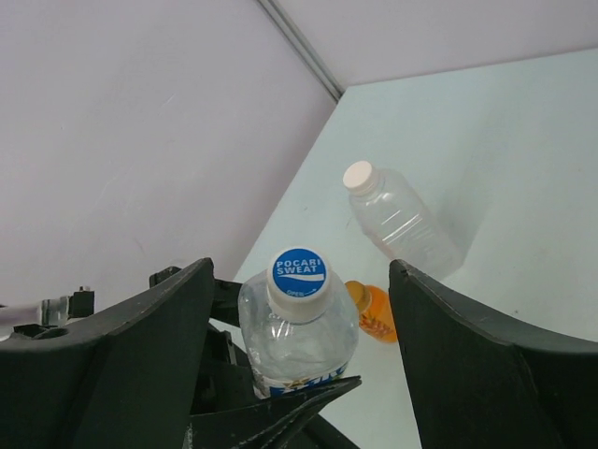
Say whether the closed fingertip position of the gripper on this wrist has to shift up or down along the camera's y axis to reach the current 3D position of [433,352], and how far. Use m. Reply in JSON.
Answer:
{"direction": "down", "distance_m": 0.017}

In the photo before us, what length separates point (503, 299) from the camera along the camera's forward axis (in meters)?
0.469

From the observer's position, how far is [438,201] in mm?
609

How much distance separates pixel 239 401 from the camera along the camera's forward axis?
0.715 feet

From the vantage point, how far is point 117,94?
2.267ft

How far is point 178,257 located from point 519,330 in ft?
2.686

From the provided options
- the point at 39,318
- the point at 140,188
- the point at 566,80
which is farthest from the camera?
the point at 140,188

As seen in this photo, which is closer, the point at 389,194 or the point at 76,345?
the point at 76,345

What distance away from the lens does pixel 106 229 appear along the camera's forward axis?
2.366 feet

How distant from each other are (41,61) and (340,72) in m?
0.646

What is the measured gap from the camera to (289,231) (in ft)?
2.683

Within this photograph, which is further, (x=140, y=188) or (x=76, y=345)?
(x=140, y=188)

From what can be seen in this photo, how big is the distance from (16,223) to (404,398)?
0.692 metres

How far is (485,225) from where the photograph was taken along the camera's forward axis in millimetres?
535

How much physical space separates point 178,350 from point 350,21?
837mm

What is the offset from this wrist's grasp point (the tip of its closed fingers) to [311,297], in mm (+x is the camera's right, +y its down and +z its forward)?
(5, 17, 26)

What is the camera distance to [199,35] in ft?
2.514

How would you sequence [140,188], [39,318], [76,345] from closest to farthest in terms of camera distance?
1. [76,345]
2. [39,318]
3. [140,188]

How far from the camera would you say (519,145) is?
0.566m

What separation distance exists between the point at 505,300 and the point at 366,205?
225mm

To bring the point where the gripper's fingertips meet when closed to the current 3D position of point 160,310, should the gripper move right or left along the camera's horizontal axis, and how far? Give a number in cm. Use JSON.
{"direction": "left", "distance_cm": 3.6}

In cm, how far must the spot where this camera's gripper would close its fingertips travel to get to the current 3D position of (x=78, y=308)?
11.4

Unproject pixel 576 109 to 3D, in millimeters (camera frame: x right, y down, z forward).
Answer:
(406, -173, 536)

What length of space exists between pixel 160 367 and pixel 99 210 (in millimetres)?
714

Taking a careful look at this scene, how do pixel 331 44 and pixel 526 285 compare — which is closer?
pixel 526 285

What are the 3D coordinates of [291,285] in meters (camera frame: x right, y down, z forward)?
(-0.005, 0.028, 0.175)

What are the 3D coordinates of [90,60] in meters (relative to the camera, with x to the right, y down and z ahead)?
(-0.386, -0.302, 0.655)
